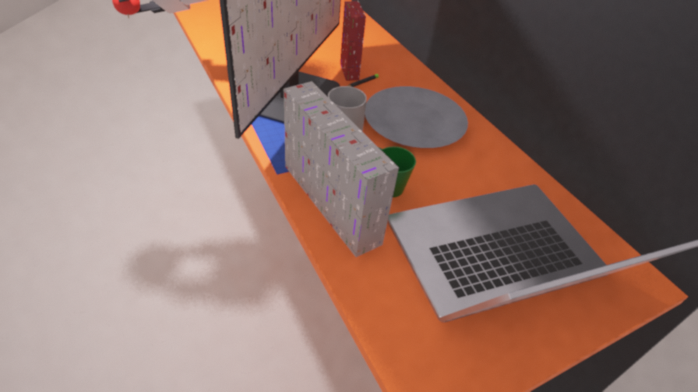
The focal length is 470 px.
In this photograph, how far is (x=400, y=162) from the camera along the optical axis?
972 mm

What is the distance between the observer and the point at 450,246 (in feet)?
2.848

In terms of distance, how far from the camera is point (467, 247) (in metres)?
0.870

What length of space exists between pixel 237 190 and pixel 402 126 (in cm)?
120.4

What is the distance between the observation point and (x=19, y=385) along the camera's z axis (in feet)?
4.823

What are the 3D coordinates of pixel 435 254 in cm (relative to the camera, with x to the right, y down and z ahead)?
(15.8, 10.7, 85.4)

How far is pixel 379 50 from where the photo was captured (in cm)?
140.4

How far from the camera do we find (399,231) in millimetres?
886

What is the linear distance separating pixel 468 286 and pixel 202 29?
110.1 centimetres

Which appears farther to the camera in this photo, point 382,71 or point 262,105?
point 382,71

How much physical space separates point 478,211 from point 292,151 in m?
0.392

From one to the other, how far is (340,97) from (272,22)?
24.7 cm

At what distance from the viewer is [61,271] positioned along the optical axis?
177.0 centimetres

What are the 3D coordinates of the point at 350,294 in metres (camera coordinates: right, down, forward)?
(0.002, 0.167, 0.794)

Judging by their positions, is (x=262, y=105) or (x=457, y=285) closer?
(x=457, y=285)

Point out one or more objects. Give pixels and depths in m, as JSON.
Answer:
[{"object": "laptop", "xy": [498, 250], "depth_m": 0.871}, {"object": "plate", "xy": [416, 117], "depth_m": 1.168}, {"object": "box", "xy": [338, 167], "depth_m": 0.780}, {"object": "monitor", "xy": [272, 52], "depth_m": 0.962}]

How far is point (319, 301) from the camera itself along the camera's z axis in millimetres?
1769

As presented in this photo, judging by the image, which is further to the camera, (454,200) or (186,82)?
(186,82)
